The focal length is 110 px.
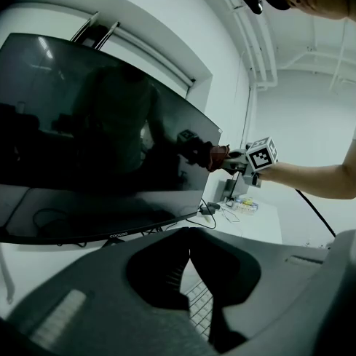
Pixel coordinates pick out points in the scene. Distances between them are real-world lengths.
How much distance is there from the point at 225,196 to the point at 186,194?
84.2cm

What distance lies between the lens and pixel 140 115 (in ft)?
0.629

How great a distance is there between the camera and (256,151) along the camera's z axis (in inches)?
9.85

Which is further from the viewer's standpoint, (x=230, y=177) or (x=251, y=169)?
(x=230, y=177)

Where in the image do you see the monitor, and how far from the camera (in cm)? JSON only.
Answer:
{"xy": [87, 150], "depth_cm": 15.6}

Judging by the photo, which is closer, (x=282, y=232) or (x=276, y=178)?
(x=276, y=178)

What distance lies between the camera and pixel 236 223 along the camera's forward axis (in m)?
0.652

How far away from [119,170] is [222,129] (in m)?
1.002

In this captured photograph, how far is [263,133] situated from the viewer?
1463 mm

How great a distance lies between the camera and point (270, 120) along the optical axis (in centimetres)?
136.5

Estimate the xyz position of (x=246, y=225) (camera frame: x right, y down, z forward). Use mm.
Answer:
(465, 333, 642)

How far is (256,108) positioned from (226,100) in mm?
1201

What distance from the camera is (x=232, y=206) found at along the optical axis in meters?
0.912

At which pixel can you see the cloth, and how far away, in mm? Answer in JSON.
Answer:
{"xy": [216, 158], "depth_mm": 355}

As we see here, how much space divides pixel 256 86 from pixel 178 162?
2.288 meters

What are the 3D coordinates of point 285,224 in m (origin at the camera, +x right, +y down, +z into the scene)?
(1.675, 0.764, 1.197)

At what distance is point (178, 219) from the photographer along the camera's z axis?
1.256 ft

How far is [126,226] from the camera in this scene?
0.251m

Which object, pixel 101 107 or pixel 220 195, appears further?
pixel 220 195
